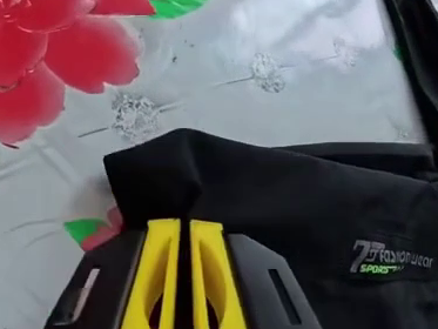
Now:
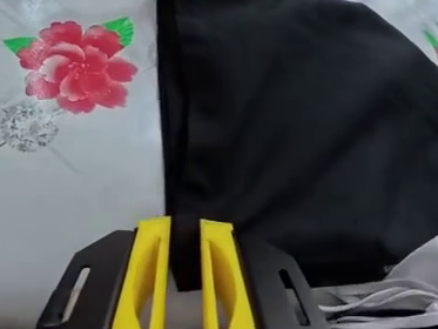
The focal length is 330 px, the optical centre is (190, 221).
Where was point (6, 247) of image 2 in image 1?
out of view
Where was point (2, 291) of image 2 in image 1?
out of view
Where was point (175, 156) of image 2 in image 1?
out of view
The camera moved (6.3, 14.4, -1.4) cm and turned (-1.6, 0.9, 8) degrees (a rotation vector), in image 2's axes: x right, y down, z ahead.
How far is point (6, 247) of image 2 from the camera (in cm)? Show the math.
Same point in image 1: out of view, so can't triangulate
Depth by eye ≈ 18.8 cm
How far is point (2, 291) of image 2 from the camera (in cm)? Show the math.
Same point in image 1: out of view, so can't triangulate
Depth by eye ≈ 18.9 cm
